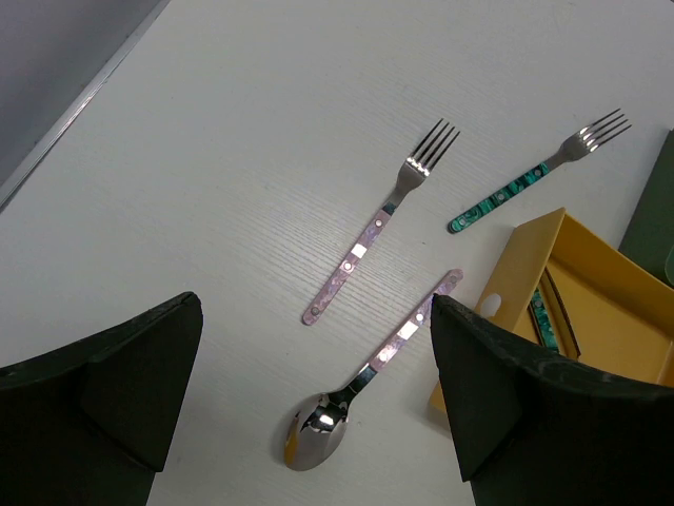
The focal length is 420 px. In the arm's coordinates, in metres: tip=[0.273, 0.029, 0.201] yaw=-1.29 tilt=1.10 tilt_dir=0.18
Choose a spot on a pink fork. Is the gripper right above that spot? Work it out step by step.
Pink fork: at (380, 221)
Spot straight below the gripper: (275, 324)
Gap right in the picture ≈ 0.088 m
Gap up in the picture ≈ 0.089 m
Picture right, in the arm's axes = (cos(yaw), sin(yaw)) = (cos(-1.29), sin(-1.29)) = (0.277, -0.961)
Picture up, in the arm's axes = (-sin(yaw), cos(yaw)) = (0.961, 0.277)
Move = gap right × picture right + gap up × picture up = 0.088 × (0.277, -0.961) + 0.089 × (0.961, 0.277) = (0.110, -0.060) m
Target = tip + move = (0.273, 0.029) + (0.110, -0.060) = (0.383, -0.031) m
Distance to move = √(0.110² + (-0.060)²) = 0.125 m
Lined up (within 0.02 m)? 0.125 ≥ 0.02, so no
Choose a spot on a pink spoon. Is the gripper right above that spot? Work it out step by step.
Pink spoon: at (363, 385)
Spot straight below the gripper: (275, 324)
Gap right in the picture ≈ 0.072 m
Gap up in the picture ≈ -0.048 m
Picture right, in the arm's axes = (cos(yaw), sin(yaw)) = (cos(-1.29), sin(-1.29)) = (0.277, -0.961)
Picture up, in the arm's axes = (-sin(yaw), cos(yaw)) = (0.961, 0.277)
Move = gap right × picture right + gap up × picture up = 0.072 × (0.277, -0.961) + (-0.048) × (0.961, 0.277) = (-0.026, -0.082) m
Target = tip + move = (0.273, 0.029) + (-0.026, -0.082) = (0.247, -0.053) m
Distance to move = √((-0.026)² + (-0.082)²) = 0.086 m
Lined up (within 0.02 m)? 0.086 ≥ 0.02, so no
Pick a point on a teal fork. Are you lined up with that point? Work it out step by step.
Teal fork: at (536, 174)
Spot straight below the gripper: (275, 324)
Gap right in the picture ≈ 0.237 m
Gap up in the picture ≈ 0.141 m
Picture right, in the arm's axes = (cos(yaw), sin(yaw)) = (cos(-1.29), sin(-1.29)) = (0.277, -0.961)
Picture up, in the arm's axes = (-sin(yaw), cos(yaw)) = (0.961, 0.277)
Move = gap right × picture right + gap up × picture up = 0.237 × (0.277, -0.961) + 0.141 × (0.961, 0.277) = (0.201, -0.189) m
Target = tip + move = (0.273, 0.029) + (0.201, -0.189) = (0.474, -0.160) m
Distance to move = √(0.201² + (-0.189)²) = 0.276 m
Lined up (within 0.02 m)? 0.276 ≥ 0.02, so no
